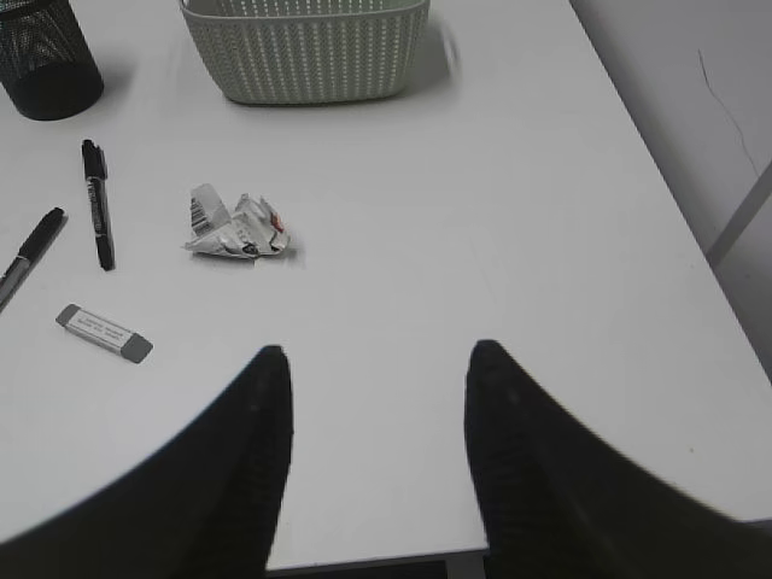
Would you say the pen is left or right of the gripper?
left
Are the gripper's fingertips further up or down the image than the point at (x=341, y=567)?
In the image, the gripper's fingertips appear further up.
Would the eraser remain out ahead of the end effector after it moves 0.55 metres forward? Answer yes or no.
no
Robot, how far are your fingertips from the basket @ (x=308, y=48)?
About 0.396 metres.
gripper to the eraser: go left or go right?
left
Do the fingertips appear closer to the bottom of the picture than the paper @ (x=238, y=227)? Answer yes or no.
Yes.
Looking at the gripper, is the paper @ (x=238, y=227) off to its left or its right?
I'd say left.
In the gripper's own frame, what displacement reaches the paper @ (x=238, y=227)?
Shift 0.095 metres left, 0.072 metres down and 0.289 metres forward.
